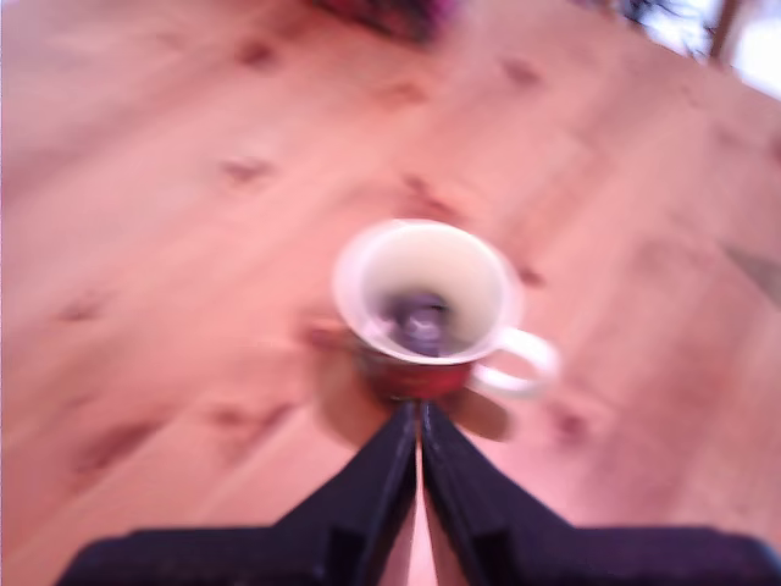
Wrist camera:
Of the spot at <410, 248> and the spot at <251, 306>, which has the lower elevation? the spot at <251, 306>
